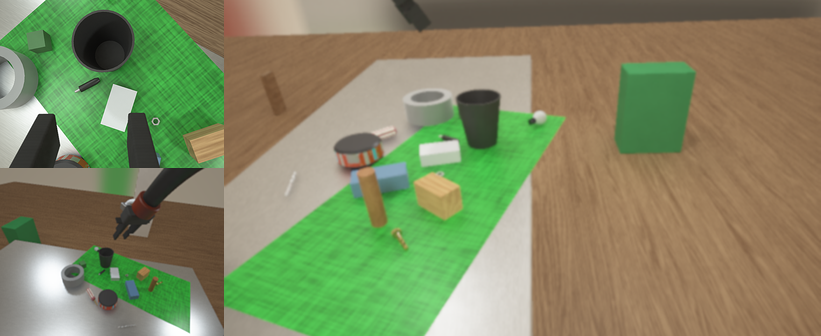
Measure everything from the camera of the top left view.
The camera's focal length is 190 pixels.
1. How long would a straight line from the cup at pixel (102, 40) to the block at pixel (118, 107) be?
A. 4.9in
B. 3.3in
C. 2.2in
A. 4.9in
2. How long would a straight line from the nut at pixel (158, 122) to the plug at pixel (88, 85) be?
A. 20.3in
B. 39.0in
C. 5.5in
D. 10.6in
C. 5.5in
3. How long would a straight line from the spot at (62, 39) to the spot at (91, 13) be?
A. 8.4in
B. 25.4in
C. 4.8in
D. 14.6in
C. 4.8in
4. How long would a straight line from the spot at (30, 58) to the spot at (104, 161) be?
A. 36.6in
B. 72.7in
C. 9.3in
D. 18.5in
C. 9.3in
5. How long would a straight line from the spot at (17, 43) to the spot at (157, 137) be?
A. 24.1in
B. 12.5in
B. 12.5in
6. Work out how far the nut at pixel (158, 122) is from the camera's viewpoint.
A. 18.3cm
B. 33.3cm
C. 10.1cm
B. 33.3cm
